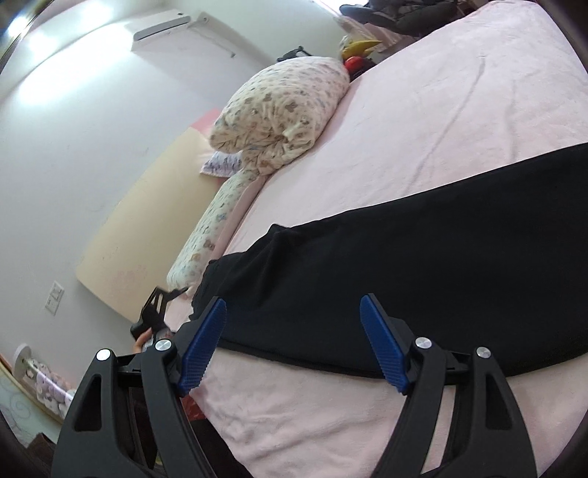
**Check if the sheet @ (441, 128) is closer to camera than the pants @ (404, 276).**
nope

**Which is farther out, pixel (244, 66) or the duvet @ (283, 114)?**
pixel (244, 66)

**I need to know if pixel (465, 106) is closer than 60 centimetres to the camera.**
yep

